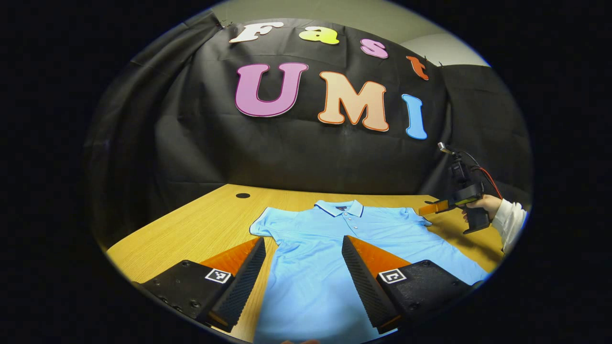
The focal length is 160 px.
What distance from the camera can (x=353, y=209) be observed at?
0.43m

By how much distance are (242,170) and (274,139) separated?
201 millimetres

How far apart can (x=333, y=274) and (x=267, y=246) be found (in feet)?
0.44

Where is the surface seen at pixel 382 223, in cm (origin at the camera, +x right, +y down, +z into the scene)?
(20.6, 14.7, 35.3)

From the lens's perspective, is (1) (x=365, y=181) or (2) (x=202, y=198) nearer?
(2) (x=202, y=198)

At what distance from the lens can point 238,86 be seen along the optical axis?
504 millimetres

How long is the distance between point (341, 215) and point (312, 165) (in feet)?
0.93

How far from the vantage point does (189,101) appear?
0.49 metres

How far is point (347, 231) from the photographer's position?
324mm

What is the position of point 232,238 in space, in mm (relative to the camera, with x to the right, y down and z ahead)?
(-147, 146, 261)

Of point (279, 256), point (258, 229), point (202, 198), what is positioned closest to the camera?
point (279, 256)

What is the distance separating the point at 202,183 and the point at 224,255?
2.128ft

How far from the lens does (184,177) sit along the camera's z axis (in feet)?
1.87

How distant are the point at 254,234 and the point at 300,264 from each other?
0.13 metres

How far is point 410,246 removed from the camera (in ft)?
0.77

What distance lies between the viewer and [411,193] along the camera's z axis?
0.67m

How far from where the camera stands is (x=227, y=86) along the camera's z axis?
49.8 centimetres

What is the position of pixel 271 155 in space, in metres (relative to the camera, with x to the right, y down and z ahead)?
(-0.137, -0.089, 0.603)

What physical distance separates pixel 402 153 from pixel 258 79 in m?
0.75

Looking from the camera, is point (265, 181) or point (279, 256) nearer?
point (279, 256)

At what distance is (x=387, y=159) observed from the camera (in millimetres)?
619

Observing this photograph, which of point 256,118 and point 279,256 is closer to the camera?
point 279,256

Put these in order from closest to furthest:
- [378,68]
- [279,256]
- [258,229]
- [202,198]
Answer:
[279,256], [258,229], [202,198], [378,68]
